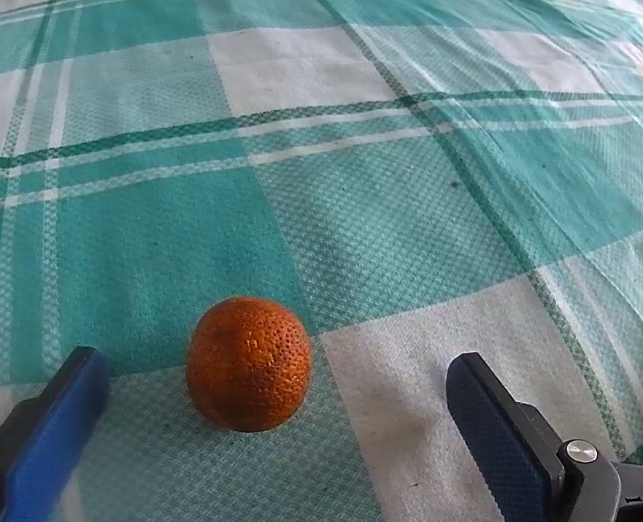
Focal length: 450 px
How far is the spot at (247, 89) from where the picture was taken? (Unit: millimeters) 189
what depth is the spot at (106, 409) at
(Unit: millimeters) 105
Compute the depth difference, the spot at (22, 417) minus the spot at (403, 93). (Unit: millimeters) -129
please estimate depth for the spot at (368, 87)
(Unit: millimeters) 202
